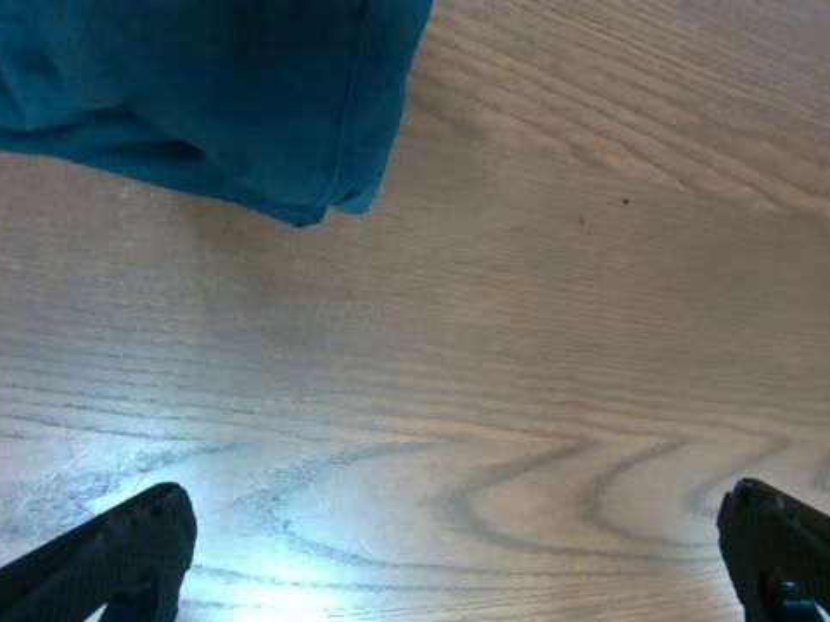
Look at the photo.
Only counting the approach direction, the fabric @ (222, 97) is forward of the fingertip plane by 14.4 cm.
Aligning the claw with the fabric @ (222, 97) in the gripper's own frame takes 8.5 cm left and 5.3 cm up.
